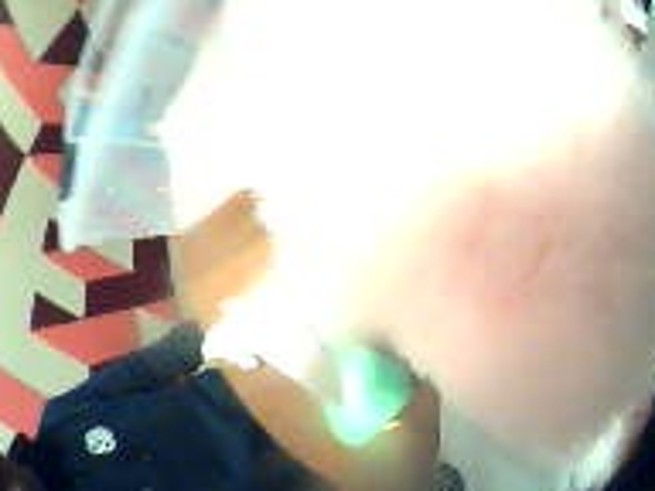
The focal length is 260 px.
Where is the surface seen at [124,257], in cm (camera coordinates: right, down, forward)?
(-119.9, 12.0, 129.8)

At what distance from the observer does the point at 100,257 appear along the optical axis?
116.6 centimetres

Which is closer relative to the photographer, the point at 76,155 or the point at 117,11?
the point at 117,11

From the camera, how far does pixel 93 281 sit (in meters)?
1.064

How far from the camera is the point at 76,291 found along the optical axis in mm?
958

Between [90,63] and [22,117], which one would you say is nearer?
[90,63]

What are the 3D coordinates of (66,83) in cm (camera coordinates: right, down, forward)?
(-185.4, -114.0, 105.1)

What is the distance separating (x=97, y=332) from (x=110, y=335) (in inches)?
2.76

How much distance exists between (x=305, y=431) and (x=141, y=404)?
1.013ft

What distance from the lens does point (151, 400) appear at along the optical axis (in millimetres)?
367

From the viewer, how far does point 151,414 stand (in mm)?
342

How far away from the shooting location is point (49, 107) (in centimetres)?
99.6

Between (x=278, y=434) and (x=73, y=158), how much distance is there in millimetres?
462

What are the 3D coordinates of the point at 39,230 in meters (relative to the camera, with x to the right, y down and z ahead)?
(-1.542, -0.003, 0.892)

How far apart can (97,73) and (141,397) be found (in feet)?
1.841

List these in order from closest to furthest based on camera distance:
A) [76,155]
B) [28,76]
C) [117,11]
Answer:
[117,11], [76,155], [28,76]

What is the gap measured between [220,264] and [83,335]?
3.931 feet

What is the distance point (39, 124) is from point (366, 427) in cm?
229.9

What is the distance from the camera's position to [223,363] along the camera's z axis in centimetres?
31.4

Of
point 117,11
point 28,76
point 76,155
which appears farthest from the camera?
point 28,76

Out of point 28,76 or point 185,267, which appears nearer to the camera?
point 185,267

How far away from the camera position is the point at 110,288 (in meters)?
1.129

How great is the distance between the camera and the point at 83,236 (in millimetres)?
207
